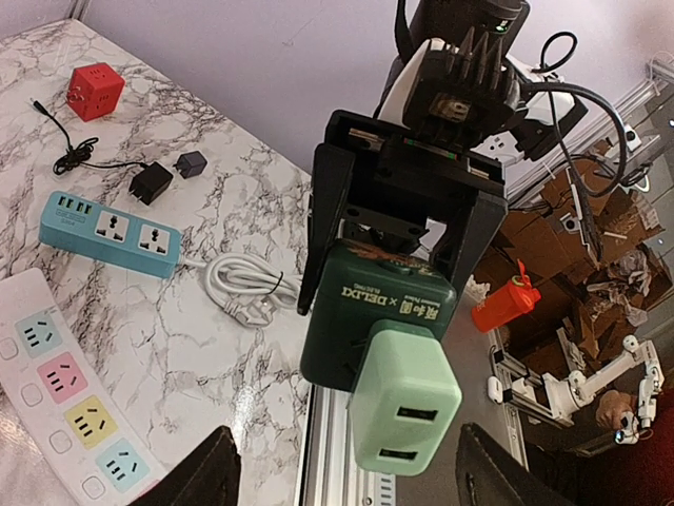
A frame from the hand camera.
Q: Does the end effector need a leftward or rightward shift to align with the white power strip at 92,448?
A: Left, I think.
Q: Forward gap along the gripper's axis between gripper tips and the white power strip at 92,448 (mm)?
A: 57 mm from the fingertips.
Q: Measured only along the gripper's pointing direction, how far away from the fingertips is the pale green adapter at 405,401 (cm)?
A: Roughly 0.9 cm.
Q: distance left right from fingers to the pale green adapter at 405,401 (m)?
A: Probably 0.017 m to the right.
